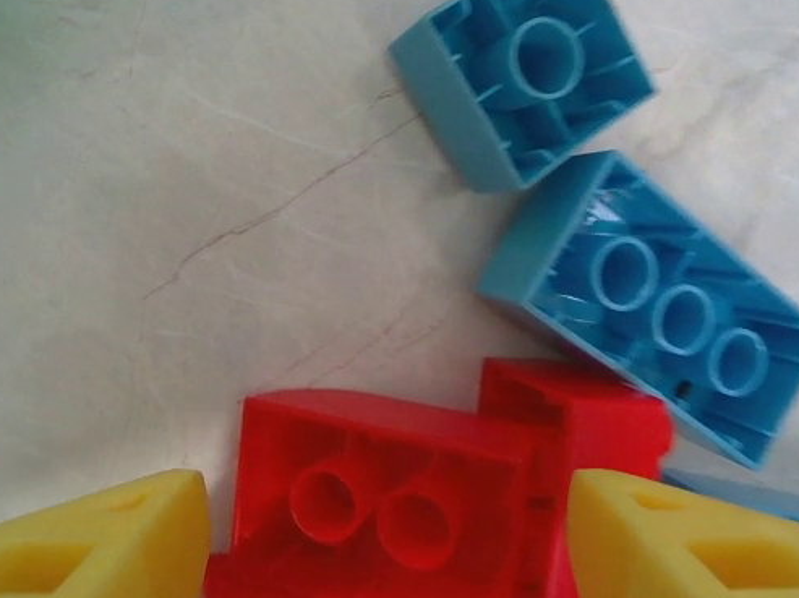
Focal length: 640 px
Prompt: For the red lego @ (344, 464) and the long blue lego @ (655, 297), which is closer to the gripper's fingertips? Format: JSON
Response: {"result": "red lego"}

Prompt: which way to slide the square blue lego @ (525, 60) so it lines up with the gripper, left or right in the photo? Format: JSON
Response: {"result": "left"}

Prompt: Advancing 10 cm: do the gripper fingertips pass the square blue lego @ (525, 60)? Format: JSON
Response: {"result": true}

